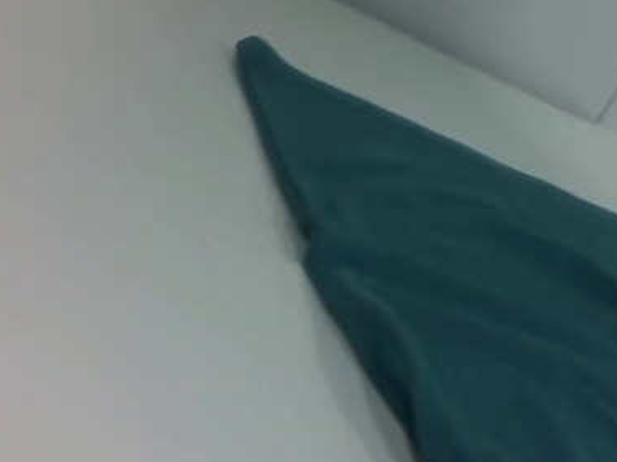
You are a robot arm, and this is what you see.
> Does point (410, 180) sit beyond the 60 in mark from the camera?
no
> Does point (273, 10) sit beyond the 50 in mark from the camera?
no
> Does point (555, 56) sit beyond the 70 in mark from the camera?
no
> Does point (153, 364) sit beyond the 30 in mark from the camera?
no
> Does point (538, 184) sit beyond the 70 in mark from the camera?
no
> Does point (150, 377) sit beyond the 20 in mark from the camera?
no
